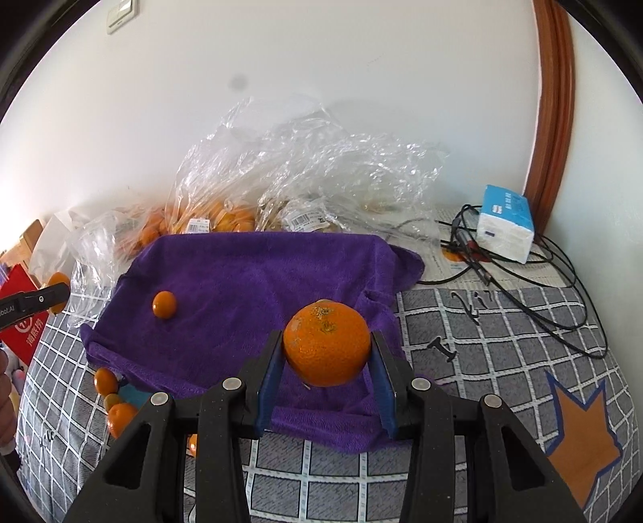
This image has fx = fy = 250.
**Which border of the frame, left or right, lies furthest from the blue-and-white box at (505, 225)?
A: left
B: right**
A: left

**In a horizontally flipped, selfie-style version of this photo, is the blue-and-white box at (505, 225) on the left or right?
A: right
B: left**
B: left

